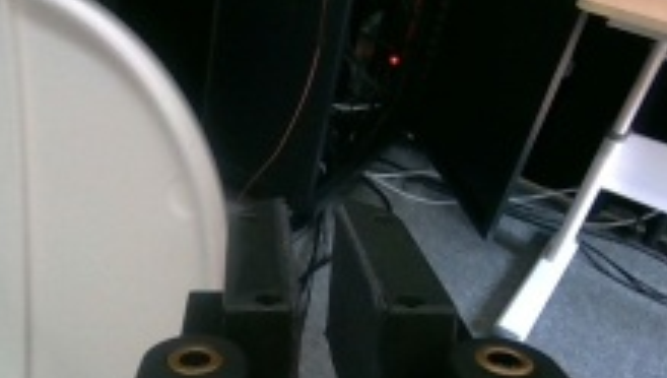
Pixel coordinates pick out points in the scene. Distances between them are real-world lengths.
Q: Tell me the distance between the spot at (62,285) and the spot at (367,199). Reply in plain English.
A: Roughly 1.78 metres.
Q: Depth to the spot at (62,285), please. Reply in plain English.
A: The depth is 0.14 metres.
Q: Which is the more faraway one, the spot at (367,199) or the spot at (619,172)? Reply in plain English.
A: The spot at (367,199) lies farther out.
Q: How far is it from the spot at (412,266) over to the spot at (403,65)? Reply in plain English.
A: I get 1.93 metres.
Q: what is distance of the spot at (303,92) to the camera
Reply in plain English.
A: I'd estimate 1.37 metres.
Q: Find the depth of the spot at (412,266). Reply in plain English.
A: The spot at (412,266) sits about 0.09 metres away.
